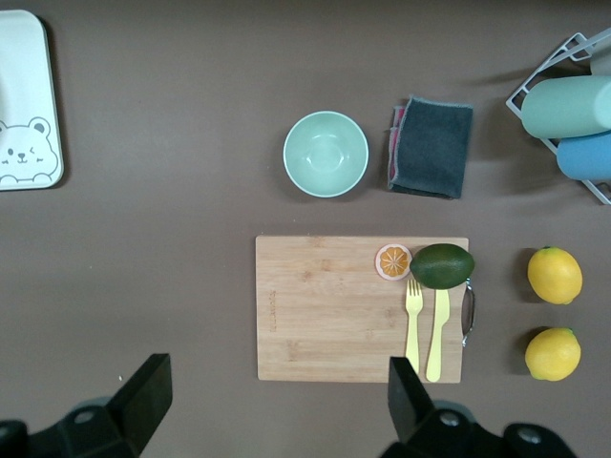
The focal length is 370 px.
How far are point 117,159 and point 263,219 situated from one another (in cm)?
25.4

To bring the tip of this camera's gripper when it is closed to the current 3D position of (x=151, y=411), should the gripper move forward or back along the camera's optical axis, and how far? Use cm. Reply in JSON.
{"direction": "back", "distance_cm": 3.3}

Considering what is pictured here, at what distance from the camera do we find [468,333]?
58.9 centimetres

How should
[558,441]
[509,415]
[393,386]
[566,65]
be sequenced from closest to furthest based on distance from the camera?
[558,441] < [393,386] < [566,65] < [509,415]

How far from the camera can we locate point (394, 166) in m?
0.54

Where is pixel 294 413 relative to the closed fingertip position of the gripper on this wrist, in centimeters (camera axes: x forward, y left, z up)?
(45.8, 1.2, -25.0)

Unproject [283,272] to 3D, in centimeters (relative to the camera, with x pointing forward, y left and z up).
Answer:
(58.3, 3.9, -6.6)

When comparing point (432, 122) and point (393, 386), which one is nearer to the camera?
point (393, 386)

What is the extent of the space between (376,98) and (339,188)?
0.15 meters

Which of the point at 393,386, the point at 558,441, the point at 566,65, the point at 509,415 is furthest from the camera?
the point at 509,415

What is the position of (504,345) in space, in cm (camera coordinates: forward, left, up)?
(59.7, -32.0, -18.8)

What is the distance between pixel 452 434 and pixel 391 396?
4.5 cm

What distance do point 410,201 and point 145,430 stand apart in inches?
20.18

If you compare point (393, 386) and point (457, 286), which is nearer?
point (393, 386)

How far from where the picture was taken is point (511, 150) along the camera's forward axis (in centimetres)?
56.3

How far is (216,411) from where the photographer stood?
2.059 ft

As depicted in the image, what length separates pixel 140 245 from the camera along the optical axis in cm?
60.2

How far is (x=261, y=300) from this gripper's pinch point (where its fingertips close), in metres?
0.43

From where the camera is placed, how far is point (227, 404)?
625 mm

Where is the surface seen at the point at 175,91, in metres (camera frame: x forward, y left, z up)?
(0.573, 0.207, 0.218)

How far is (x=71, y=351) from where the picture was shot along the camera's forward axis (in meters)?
0.63

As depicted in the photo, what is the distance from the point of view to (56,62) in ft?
1.89

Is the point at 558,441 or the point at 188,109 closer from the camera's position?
the point at 558,441

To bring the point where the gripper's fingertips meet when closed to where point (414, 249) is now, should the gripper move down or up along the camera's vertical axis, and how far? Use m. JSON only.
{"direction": "up", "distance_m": 0.031}

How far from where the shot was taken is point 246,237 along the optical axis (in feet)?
1.95

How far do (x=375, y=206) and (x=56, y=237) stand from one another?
0.52 metres

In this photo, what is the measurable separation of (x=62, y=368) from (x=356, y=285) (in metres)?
0.52
